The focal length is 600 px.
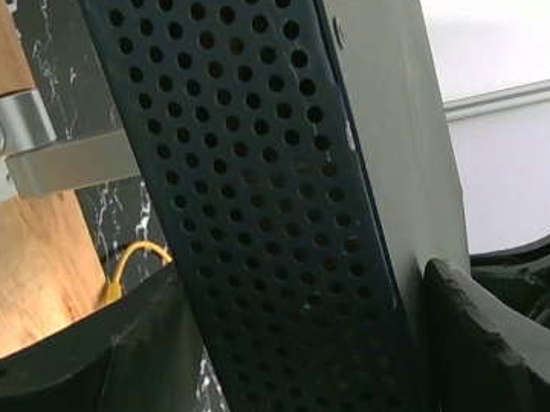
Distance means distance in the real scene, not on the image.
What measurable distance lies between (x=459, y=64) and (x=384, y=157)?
2.748 ft

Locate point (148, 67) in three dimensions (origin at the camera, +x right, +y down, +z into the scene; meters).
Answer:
(-0.022, -0.025, 0.108)

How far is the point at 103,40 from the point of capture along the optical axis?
0.358 ft

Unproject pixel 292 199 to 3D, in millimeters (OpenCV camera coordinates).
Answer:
(3, -1, 110)

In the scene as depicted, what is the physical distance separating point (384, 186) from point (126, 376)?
0.060 meters

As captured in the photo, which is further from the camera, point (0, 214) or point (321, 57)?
point (0, 214)

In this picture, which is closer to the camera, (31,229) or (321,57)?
(321,57)

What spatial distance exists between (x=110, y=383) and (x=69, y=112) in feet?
1.683

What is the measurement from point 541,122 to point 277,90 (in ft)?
3.222

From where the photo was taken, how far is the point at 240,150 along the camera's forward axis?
0.110 meters

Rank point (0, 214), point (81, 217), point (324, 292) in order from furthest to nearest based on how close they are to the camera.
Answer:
1. point (81, 217)
2. point (0, 214)
3. point (324, 292)

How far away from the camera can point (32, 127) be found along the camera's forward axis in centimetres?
37.7

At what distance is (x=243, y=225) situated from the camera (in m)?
0.114

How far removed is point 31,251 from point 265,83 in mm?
398

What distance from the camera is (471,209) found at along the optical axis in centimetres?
99.5

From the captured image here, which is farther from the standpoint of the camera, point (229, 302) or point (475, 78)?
point (475, 78)

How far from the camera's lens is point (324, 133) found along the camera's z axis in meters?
0.103

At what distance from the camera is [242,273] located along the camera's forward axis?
118mm

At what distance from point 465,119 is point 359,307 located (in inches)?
38.20

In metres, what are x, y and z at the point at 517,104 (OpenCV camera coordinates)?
(0.407, -0.171, 0.967)

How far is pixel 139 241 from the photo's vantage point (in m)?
0.620

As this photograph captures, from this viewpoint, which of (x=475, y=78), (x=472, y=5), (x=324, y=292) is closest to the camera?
(x=324, y=292)

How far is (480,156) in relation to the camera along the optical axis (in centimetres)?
100.1
